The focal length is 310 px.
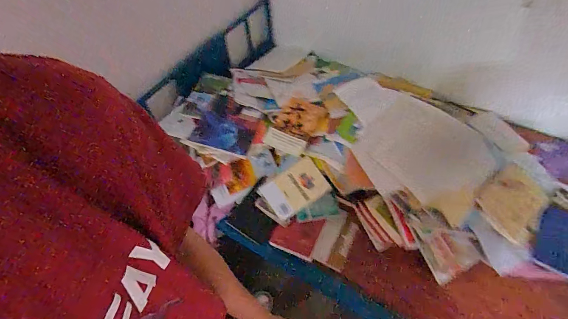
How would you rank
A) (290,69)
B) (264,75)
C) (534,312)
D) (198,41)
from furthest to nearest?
1. (290,69)
2. (264,75)
3. (198,41)
4. (534,312)

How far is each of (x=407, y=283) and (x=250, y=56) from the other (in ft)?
4.071

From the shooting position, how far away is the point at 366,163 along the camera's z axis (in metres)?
0.968

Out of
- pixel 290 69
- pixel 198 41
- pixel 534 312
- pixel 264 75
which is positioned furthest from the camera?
pixel 290 69

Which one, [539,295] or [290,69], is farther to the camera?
[290,69]

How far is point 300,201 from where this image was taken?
1.067m

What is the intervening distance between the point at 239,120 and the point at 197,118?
147mm

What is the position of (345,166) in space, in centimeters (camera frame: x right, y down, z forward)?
(19.8, 2.3, 100.9)

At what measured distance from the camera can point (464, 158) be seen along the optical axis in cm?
88.9

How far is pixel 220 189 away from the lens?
108.8cm

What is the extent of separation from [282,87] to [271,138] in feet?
0.814

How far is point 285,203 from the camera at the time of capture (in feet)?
3.512

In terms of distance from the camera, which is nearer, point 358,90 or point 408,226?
point 408,226

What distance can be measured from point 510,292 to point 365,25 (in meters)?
0.945

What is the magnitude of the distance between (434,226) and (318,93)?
57.2 cm

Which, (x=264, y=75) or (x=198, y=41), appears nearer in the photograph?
(x=198, y=41)

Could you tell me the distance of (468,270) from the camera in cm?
87.5

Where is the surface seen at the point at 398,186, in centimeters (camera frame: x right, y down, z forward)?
(34.2, 8.0, 93.3)

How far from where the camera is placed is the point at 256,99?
1.154 meters

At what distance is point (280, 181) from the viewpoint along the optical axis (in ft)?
3.561

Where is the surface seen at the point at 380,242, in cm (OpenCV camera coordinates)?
(29.6, 25.5, 96.1)

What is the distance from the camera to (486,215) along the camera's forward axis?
2.954 ft

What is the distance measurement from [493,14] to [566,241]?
0.662 metres
